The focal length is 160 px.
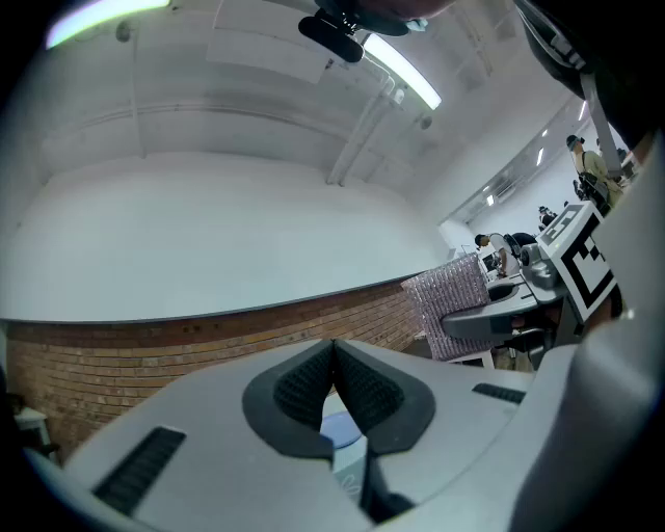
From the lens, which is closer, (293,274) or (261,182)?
(293,274)

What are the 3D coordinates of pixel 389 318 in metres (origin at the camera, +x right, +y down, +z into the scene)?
(0.567, 0.546, 1.429)

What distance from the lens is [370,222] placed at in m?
1.826

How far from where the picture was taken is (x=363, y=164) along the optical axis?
210.5cm

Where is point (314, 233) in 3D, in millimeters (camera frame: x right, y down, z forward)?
(-144, -255, 1341)

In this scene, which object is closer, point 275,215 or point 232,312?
point 232,312

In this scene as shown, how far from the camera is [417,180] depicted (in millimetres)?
2648

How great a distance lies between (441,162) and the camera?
2.243 m

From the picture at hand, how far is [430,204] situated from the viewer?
2.675 metres

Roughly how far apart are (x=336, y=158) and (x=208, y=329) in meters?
2.322

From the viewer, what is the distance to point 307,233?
1304 mm

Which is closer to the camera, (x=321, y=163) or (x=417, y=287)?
(x=417, y=287)

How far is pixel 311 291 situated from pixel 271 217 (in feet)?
2.257

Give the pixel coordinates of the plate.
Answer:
(340, 427)

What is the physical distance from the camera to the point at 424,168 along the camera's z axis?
2.472 m

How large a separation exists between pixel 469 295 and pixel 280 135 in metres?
2.047

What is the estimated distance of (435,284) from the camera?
16.3 centimetres

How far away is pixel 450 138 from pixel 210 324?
13.338ft
